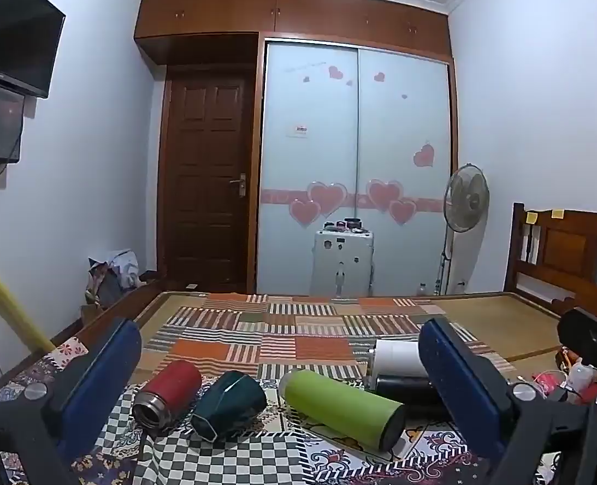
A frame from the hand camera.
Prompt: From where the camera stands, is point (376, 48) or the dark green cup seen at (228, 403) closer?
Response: dark green cup seen at (228, 403)

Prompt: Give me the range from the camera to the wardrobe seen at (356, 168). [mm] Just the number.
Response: 2337

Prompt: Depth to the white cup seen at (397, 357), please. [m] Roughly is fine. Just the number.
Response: 0.47

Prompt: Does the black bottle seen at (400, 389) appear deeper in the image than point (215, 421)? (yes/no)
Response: Yes

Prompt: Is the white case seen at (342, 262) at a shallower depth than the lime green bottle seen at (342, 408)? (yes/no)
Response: No

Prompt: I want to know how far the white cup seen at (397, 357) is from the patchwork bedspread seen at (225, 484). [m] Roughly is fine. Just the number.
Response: 0.30

